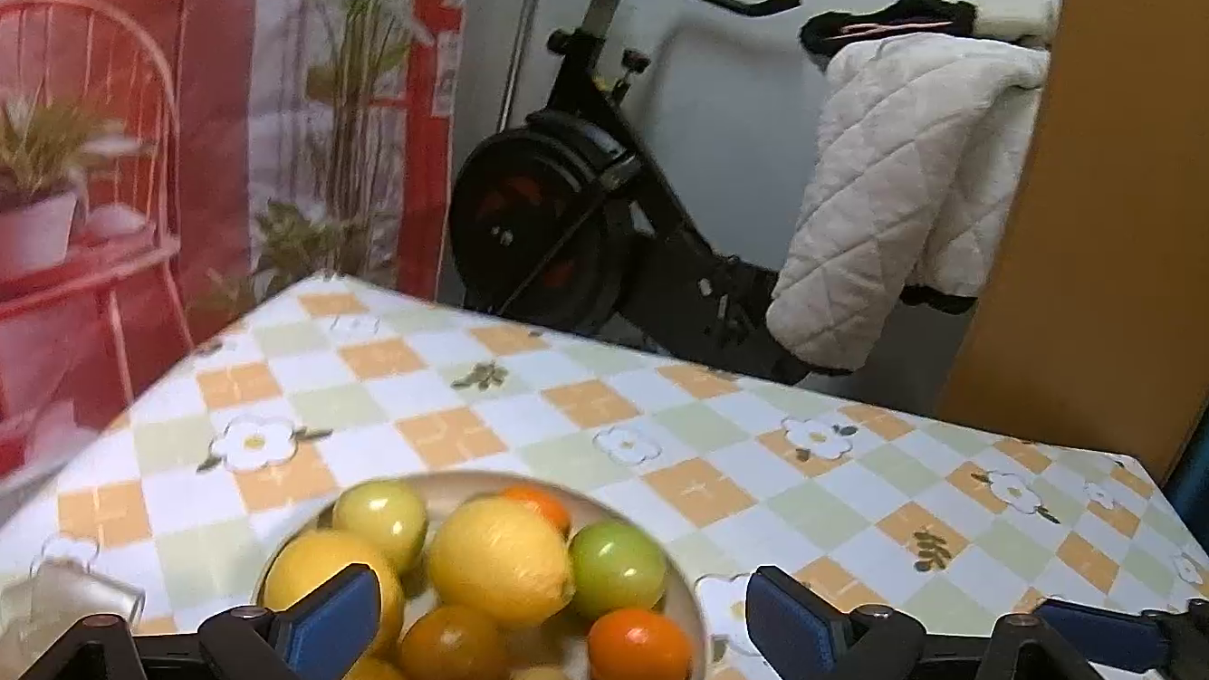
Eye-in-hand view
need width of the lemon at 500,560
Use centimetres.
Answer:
Around 6.1cm, I'd say.
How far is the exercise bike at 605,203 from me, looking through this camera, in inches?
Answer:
48.1in, roughly.
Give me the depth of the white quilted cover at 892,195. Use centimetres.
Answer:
75.2cm, roughly.
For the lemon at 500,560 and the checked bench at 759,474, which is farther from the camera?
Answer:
The checked bench, I'd say.
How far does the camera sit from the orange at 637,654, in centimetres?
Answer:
I'd estimate 25.8cm.
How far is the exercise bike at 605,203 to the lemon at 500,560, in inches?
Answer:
Around 42.1in, point to point.
